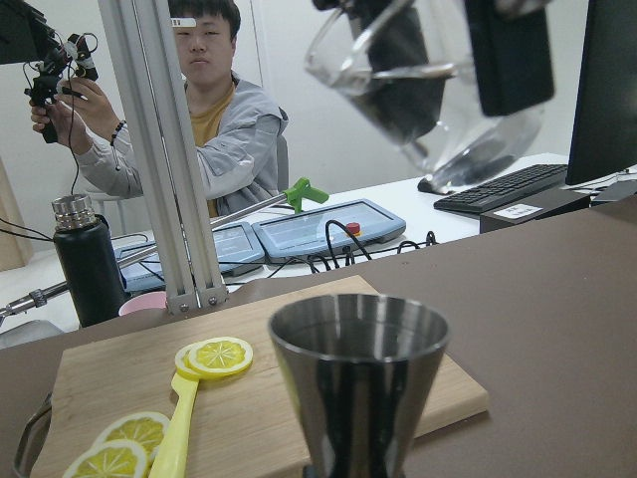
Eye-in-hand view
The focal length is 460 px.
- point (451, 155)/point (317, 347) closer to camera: point (317, 347)
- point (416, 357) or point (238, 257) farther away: point (238, 257)
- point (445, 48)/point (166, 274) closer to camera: point (445, 48)
